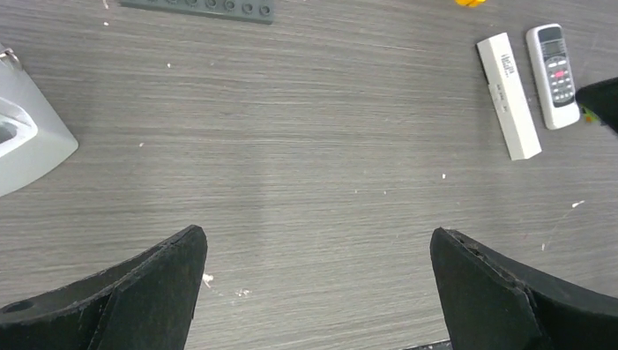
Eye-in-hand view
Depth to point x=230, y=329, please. About 34.6 cm.
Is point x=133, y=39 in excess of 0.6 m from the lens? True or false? false
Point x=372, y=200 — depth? Looks like 40.0 cm.
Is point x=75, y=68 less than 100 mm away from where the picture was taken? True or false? false
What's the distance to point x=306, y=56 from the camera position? The depth is 38.3 cm.
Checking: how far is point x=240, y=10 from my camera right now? Depth: 35.6 cm.
